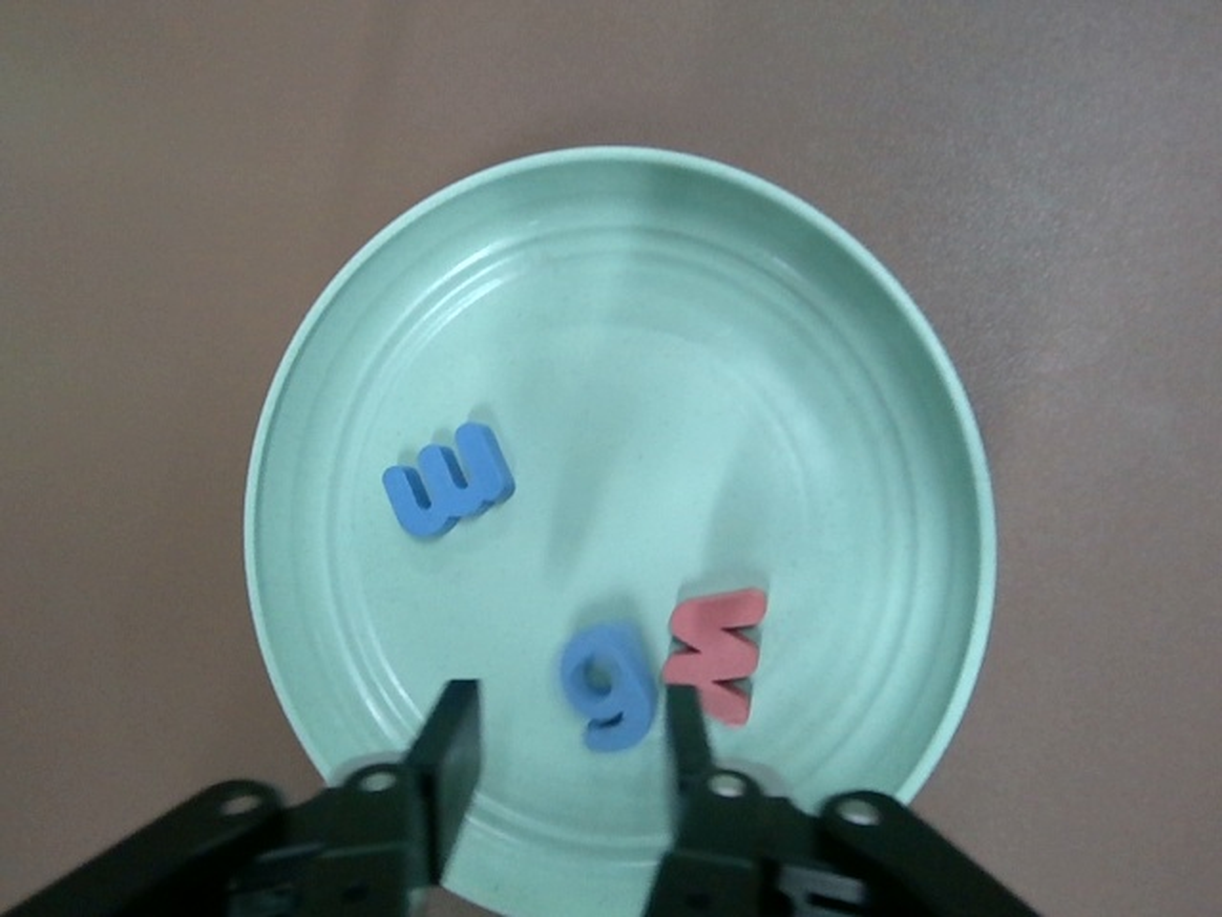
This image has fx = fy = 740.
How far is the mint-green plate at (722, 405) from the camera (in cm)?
19.7
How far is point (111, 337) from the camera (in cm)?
26.4
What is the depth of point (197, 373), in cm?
25.4
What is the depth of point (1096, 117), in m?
0.18
